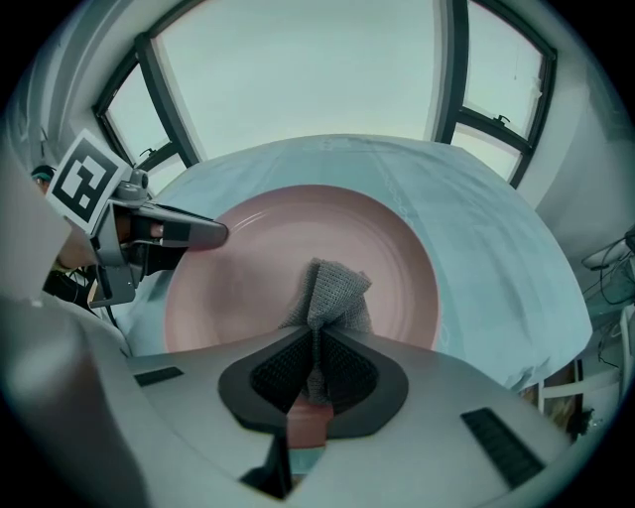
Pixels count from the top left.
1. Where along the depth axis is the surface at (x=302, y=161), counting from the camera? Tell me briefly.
Around 34.2 centimetres.
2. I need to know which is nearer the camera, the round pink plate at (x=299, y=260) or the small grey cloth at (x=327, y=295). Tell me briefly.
The small grey cloth.
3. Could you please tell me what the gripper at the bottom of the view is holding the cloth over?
A pink plate
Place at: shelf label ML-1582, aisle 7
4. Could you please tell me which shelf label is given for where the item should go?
ML-1582
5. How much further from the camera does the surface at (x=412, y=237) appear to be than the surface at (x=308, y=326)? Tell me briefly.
Roughly 2.4 centimetres.
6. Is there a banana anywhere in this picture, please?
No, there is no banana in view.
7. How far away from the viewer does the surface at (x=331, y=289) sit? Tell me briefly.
Depth: 11.0 centimetres.
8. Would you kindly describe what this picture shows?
A gripper holds a grey cloth against a round pink plate on a table with a pale blue cover, while another gripper with a black-and-white marker is at the plate's left edge and windows are behind.
